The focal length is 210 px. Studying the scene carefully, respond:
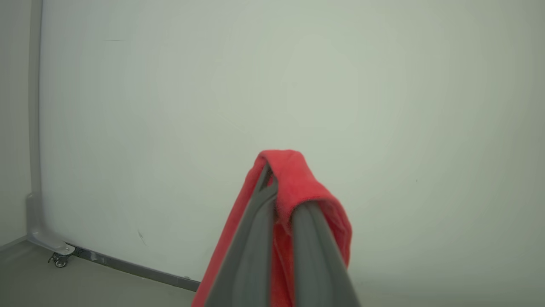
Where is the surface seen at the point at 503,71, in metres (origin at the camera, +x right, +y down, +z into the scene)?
(0.563, -0.196, 0.480)

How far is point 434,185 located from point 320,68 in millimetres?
445

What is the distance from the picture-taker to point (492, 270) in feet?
1.938

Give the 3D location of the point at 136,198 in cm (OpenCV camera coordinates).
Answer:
(-46.0, 15.6, 70.6)

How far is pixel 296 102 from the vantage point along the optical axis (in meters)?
0.580

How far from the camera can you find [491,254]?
1.903 ft

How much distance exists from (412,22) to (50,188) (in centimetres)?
126.7

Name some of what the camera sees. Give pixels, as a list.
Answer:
- fabric (297,183)

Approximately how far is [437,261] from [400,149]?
37.0 cm

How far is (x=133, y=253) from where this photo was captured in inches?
29.51

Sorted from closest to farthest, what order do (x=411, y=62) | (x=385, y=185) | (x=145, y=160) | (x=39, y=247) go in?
(x=411, y=62) < (x=385, y=185) < (x=145, y=160) < (x=39, y=247)

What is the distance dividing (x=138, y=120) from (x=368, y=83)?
2.239 feet

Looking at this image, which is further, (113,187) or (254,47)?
(113,187)

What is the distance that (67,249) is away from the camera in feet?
2.377

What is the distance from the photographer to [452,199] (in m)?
0.566

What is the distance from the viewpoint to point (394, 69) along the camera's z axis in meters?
0.524

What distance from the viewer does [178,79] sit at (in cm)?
61.3

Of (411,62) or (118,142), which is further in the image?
(118,142)
